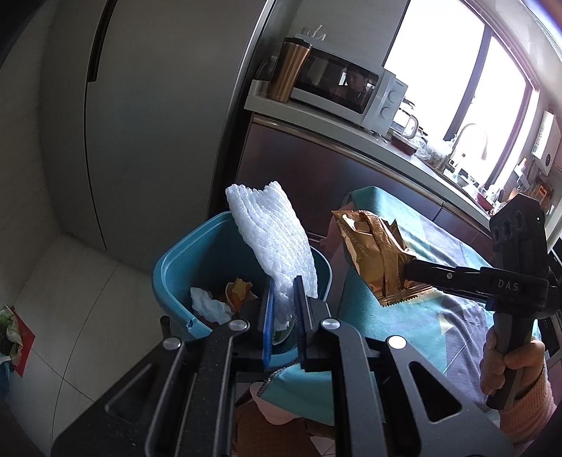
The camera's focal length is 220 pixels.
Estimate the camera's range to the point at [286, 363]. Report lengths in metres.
0.174 metres
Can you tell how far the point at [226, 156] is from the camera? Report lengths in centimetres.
57.0 centimetres
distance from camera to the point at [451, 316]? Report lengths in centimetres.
22.3 centimetres
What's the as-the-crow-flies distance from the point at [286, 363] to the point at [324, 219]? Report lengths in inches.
22.8 inches
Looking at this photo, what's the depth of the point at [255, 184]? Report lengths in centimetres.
65.7 centimetres
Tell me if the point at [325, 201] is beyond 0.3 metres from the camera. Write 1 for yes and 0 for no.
1
